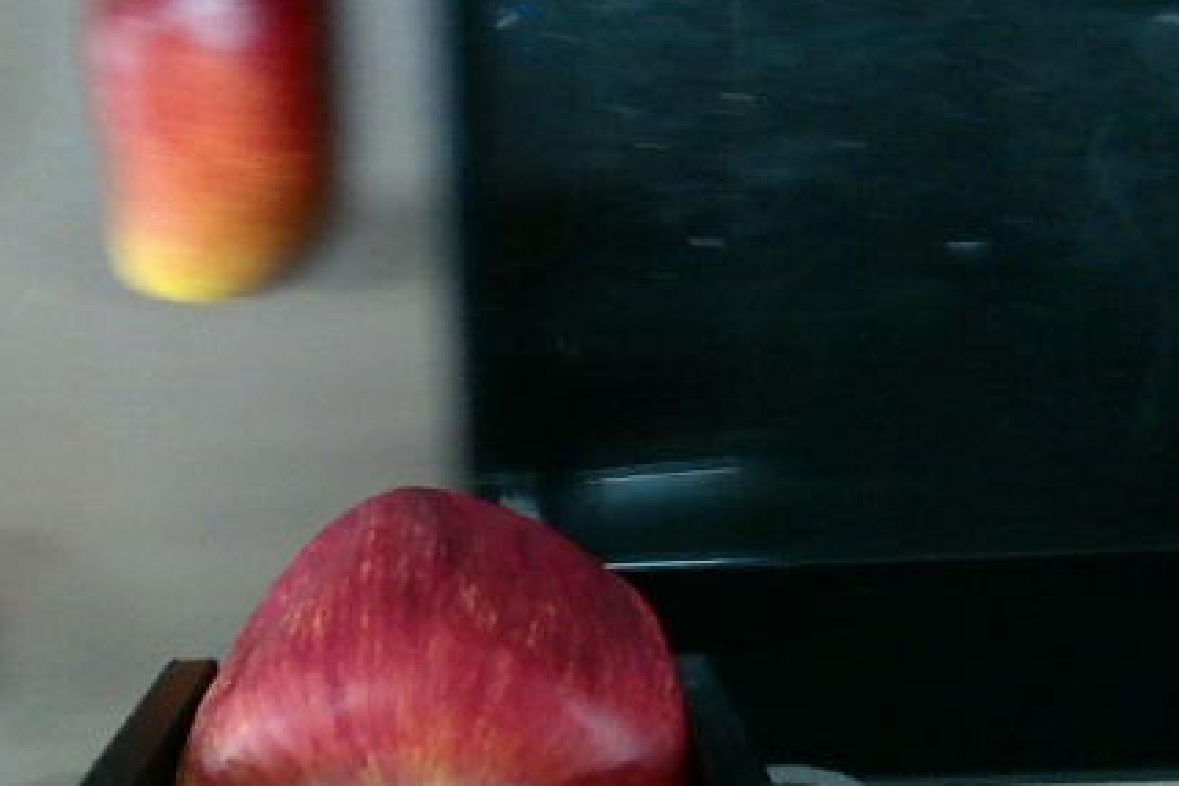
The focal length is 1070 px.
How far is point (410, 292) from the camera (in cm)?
34.3
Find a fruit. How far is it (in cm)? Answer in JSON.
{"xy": [438, 743], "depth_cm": 12.1}
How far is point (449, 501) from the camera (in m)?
0.17
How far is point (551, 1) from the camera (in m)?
0.32
